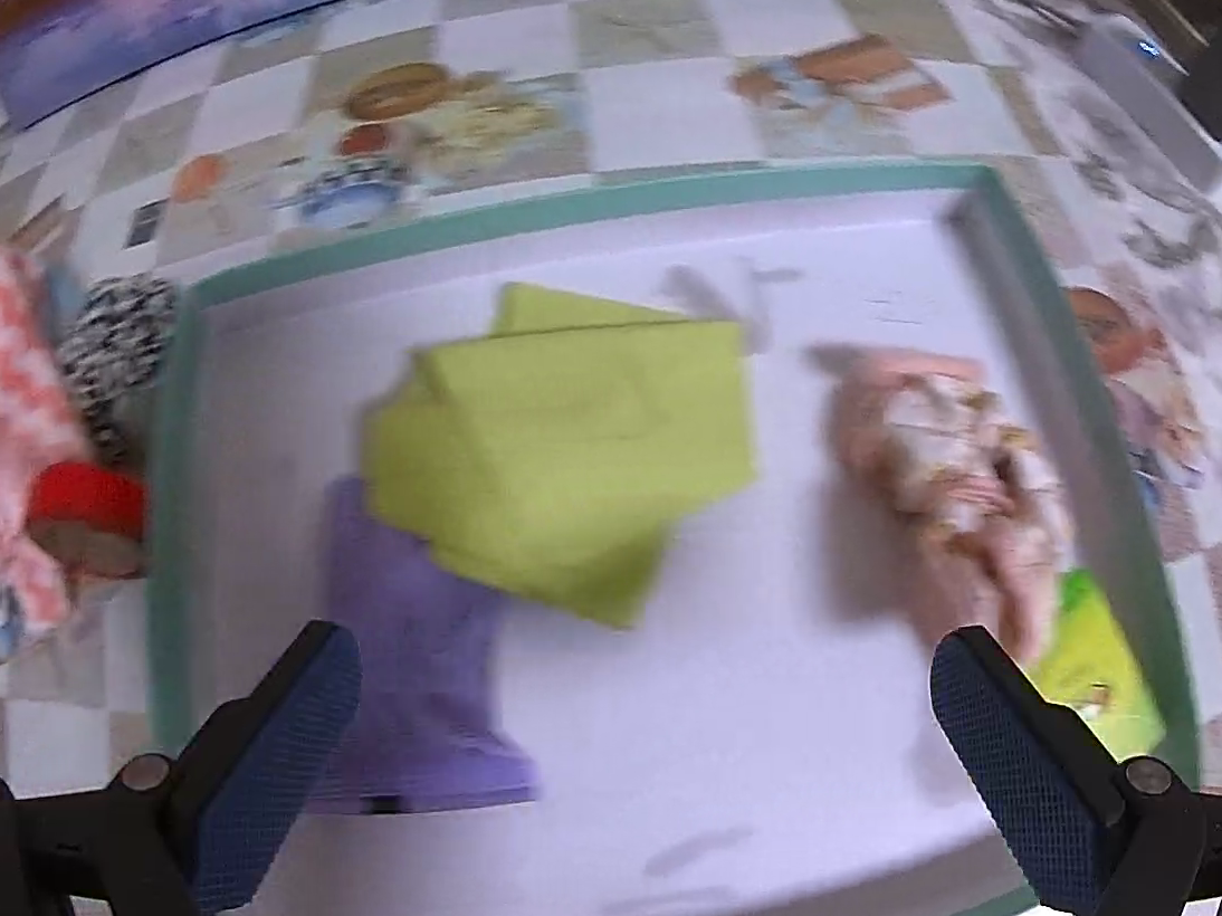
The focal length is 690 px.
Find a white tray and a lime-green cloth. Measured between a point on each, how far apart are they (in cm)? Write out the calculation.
White tray: at (754, 814), depth: about 16.3 cm
Lime-green cloth: at (544, 451), depth: about 16.9 cm
Difference across the image: about 11.3 cm
Depth difference = 16.9 - 16.3 = 0.6 cm
Straight-line distance = sqrt(difference across the image^2 + depth difference^2) = sqrt(11.3^2 + 0.6^2) = 11.3 cm
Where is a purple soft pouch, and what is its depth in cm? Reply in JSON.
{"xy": [419, 744], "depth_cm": 14.2}
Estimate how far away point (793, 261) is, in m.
0.229
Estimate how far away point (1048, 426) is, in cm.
20.2
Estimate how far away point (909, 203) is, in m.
0.229
